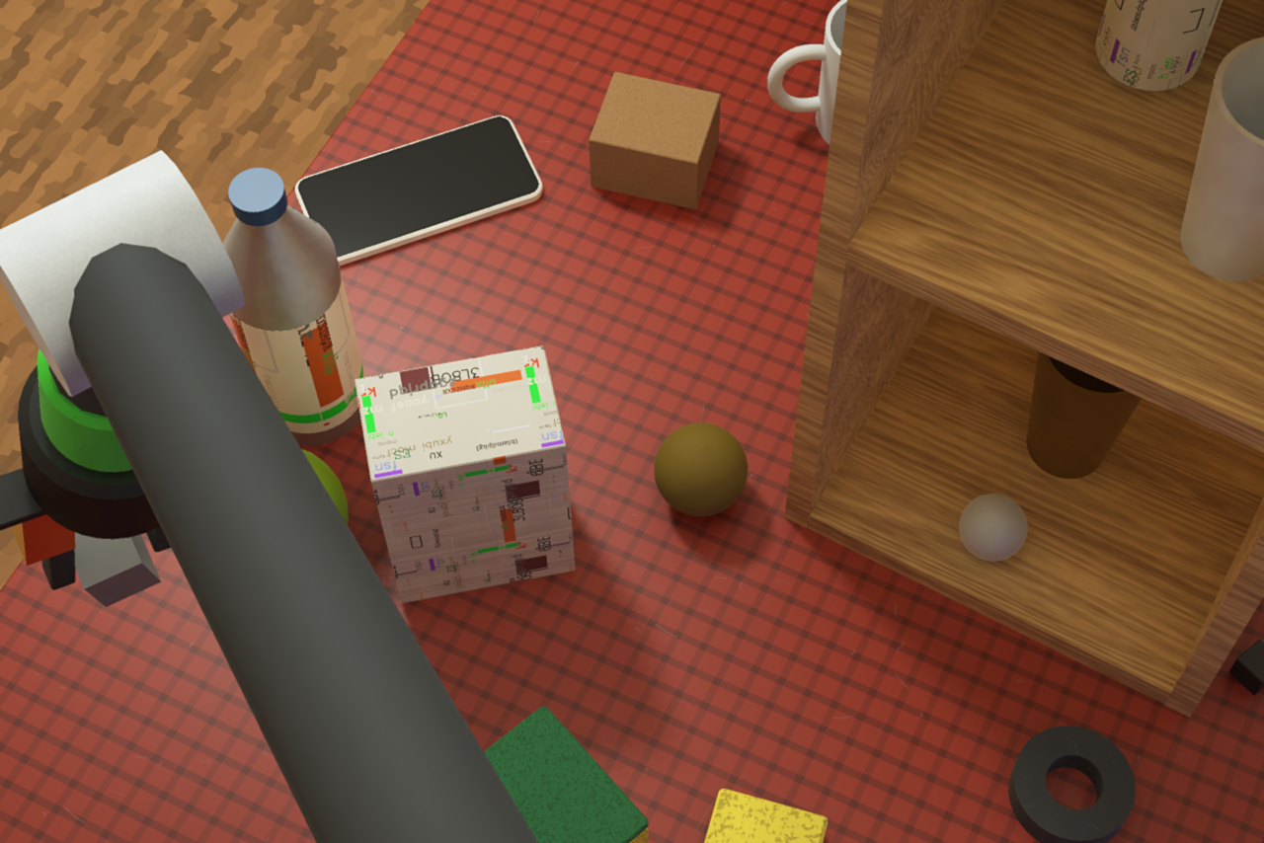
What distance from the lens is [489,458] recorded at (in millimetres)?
1058

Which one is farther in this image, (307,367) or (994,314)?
(307,367)

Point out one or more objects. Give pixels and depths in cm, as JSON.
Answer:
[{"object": "phone", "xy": [421, 189], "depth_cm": 133.0}, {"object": "bottle", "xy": [293, 310], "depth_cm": 111.2}]

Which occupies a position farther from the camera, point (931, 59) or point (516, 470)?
point (516, 470)

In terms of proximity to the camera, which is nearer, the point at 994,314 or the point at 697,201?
the point at 994,314

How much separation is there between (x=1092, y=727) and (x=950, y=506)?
15.5 centimetres

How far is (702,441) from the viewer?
3.841 ft

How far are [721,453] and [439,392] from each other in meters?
0.185

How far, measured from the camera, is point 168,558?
1198mm

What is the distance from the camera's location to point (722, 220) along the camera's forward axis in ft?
4.344

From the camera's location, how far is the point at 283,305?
1.107 meters

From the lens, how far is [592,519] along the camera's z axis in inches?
47.58

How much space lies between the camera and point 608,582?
1187 millimetres

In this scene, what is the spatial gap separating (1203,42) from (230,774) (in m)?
0.659

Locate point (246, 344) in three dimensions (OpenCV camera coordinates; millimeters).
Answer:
(-225, -45, 1153)

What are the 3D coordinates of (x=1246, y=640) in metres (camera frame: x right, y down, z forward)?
(0.362, 0.129, 1.164)

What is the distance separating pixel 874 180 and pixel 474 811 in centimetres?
55.1

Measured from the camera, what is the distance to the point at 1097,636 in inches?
45.22
